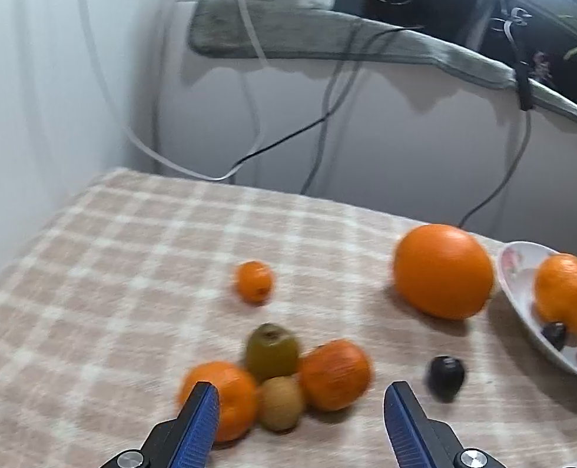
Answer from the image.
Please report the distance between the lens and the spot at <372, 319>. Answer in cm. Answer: about 23.4cm
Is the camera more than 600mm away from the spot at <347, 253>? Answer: no
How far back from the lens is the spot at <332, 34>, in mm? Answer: about 405mm
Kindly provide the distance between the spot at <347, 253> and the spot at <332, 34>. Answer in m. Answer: about 0.294m
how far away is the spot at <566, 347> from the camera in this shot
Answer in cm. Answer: about 22.7cm
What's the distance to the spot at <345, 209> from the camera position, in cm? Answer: about 35.2cm
